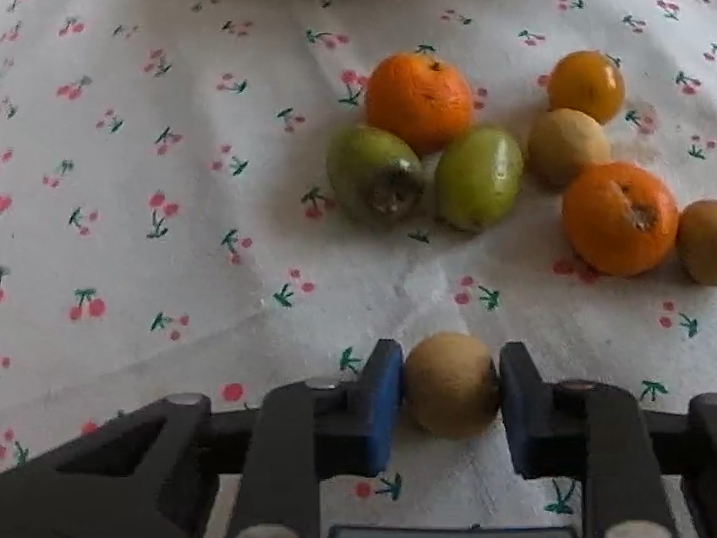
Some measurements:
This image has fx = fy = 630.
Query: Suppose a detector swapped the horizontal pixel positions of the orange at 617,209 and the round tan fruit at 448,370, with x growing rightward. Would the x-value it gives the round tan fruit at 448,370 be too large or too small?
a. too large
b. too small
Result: a. too large
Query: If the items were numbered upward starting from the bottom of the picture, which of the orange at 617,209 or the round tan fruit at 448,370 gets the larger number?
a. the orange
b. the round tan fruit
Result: a. the orange
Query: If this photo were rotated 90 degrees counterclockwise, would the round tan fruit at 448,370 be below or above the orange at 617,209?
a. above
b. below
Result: b. below
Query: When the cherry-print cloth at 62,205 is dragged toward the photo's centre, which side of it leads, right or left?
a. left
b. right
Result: b. right
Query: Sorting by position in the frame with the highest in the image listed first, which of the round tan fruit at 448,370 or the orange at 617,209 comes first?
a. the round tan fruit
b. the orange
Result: b. the orange
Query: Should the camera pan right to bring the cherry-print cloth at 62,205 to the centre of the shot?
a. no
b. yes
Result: a. no
